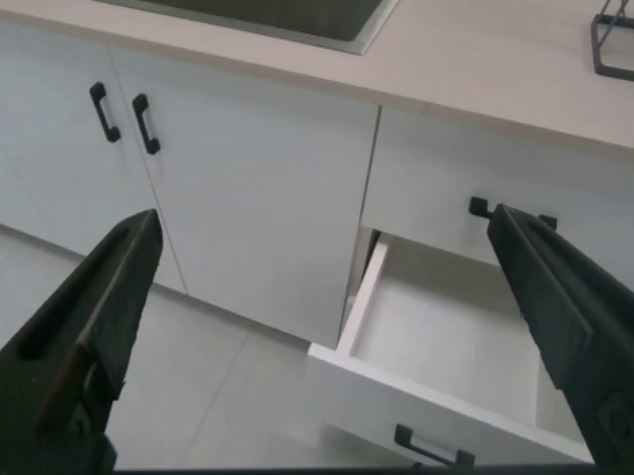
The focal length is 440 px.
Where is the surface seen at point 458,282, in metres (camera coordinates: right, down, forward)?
(0.262, 0.083, 0.860)

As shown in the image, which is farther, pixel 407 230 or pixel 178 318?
pixel 178 318

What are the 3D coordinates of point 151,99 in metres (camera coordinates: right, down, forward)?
(-0.247, -0.204, 0.650)

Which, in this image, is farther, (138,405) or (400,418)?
(138,405)

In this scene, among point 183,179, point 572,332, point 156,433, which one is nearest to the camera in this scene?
point 572,332

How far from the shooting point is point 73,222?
3.342 feet

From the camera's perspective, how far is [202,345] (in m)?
1.12

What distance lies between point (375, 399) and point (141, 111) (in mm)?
525

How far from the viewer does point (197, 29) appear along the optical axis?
581 mm

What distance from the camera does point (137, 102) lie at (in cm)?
64.1

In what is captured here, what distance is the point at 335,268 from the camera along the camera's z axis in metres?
0.81

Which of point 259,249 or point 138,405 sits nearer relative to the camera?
point 259,249

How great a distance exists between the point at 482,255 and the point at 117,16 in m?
0.61

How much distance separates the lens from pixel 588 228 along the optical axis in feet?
1.86

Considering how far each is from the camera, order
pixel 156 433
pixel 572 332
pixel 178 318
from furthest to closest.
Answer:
1. pixel 178 318
2. pixel 156 433
3. pixel 572 332

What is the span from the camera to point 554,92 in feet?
1.76

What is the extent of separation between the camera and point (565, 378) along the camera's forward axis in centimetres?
9.8

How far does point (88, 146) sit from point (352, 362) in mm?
603

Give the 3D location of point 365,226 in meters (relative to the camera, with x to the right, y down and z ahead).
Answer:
(0.071, -0.018, 0.705)

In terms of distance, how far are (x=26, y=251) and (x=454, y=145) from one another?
4.073 feet

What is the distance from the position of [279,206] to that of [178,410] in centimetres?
59.9

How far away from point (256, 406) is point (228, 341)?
0.18 metres

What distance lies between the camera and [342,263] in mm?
793
